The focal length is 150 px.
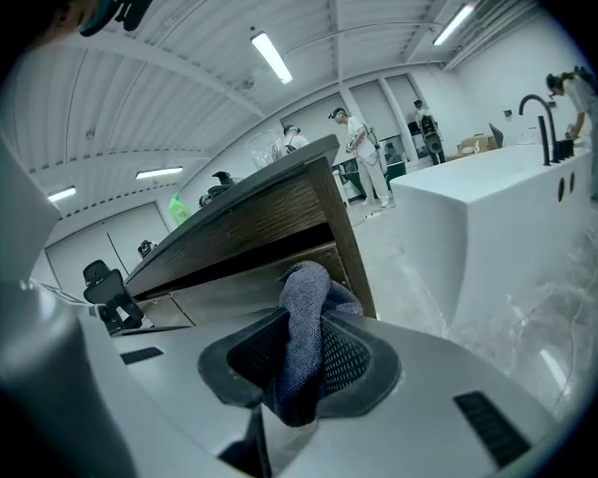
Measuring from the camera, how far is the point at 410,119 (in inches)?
90.70

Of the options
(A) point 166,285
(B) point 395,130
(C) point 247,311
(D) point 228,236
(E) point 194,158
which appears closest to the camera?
(D) point 228,236

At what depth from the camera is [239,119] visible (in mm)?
2703

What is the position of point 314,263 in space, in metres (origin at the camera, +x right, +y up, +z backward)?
(0.013, -0.021, -0.121)

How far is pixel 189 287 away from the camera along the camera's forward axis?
0.220 meters

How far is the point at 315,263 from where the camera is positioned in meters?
0.121

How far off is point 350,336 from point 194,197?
5.589 meters

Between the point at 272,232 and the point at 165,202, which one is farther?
the point at 165,202

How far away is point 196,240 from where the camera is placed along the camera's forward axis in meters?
0.166

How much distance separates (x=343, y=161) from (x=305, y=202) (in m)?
3.608

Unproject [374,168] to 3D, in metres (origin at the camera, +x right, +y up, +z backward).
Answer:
(1.207, 1.122, -2.054)

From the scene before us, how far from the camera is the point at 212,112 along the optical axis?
204.1 centimetres

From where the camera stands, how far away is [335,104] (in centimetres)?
261.8

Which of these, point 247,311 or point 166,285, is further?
point 166,285

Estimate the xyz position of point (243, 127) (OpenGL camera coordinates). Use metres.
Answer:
(-1.392, 2.769, -3.019)

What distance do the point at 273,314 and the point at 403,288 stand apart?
0.953 metres

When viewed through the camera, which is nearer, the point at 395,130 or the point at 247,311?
the point at 247,311

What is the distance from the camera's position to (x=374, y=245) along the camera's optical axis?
130.1cm

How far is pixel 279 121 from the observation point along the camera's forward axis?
300.8 centimetres

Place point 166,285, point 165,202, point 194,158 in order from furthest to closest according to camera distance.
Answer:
point 165,202
point 194,158
point 166,285

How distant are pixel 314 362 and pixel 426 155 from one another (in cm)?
443.7

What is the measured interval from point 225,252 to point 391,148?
3.957m

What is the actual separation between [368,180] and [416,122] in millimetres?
2247
